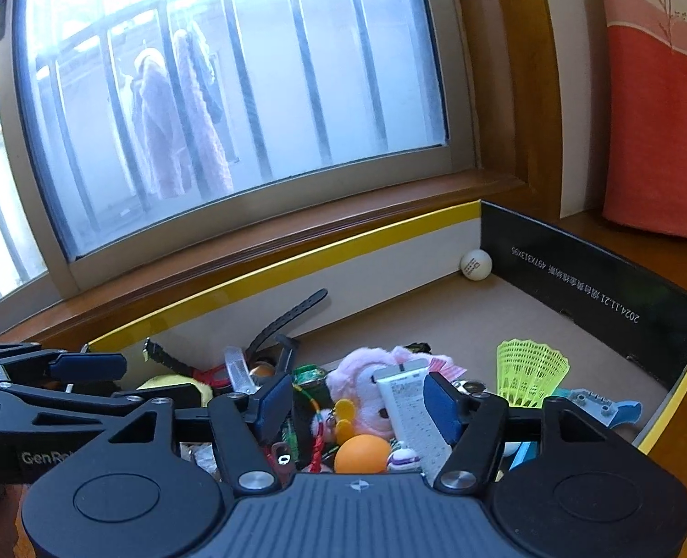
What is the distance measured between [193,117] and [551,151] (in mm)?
604

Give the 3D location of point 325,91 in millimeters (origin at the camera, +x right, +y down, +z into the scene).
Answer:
(-37, -345, 564)

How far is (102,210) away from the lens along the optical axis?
480mm

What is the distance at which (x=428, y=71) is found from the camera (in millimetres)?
507

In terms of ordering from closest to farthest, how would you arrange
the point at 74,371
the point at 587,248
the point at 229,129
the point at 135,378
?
the point at 74,371
the point at 587,248
the point at 135,378
the point at 229,129

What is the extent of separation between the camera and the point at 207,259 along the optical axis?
0.41 m

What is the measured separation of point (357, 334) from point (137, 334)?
0.781 feet

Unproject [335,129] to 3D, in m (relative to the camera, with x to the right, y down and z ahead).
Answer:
(-0.018, -0.280, 0.601)

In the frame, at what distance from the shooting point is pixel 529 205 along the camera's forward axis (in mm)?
483

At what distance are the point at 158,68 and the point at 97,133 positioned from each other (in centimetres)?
15.6

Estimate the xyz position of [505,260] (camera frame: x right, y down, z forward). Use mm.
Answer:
(199, -25, 389)

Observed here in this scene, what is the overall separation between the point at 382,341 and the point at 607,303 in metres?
0.24

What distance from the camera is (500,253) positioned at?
397 millimetres

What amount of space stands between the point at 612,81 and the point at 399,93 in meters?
0.40

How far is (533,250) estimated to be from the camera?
13.42 inches

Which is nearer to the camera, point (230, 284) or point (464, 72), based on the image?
point (230, 284)

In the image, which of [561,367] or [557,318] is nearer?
[561,367]

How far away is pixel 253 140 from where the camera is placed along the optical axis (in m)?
0.57

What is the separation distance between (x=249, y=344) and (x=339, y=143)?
0.43m

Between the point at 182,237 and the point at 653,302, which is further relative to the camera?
the point at 182,237

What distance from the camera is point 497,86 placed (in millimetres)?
427

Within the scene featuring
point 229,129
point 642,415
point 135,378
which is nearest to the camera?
point 642,415

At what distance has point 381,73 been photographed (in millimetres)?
567
